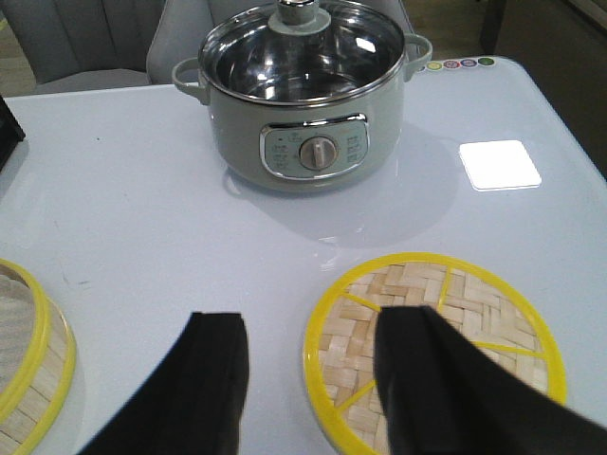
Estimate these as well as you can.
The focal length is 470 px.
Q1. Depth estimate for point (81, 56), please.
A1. Maybe 140.1 centimetres.

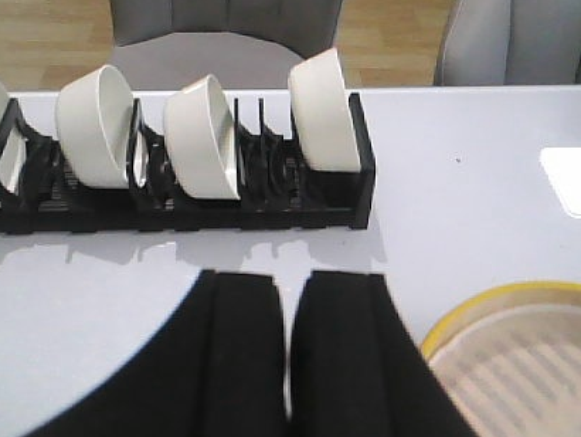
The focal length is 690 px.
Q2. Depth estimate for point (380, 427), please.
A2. Maybe 8.1 centimetres.

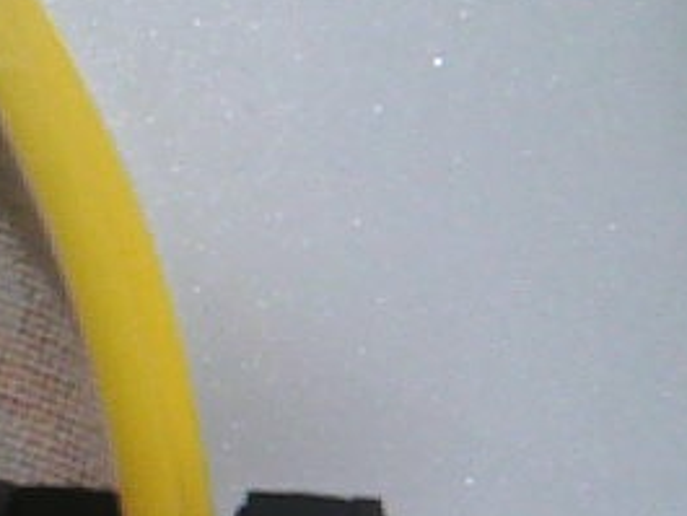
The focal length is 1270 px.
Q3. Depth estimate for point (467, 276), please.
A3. Maybe 17.2 centimetres.

